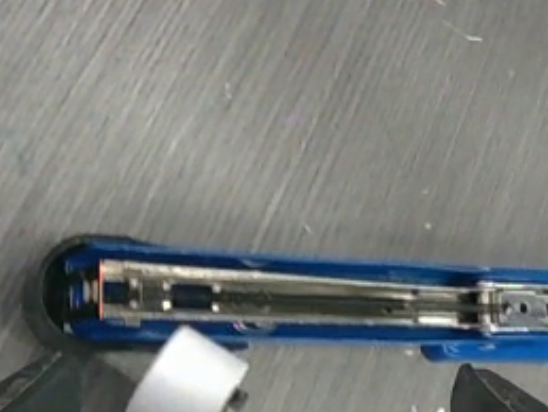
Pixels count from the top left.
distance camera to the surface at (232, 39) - 10.1 inches.
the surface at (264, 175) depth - 10.0 inches.
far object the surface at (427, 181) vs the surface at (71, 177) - The surface at (427, 181).
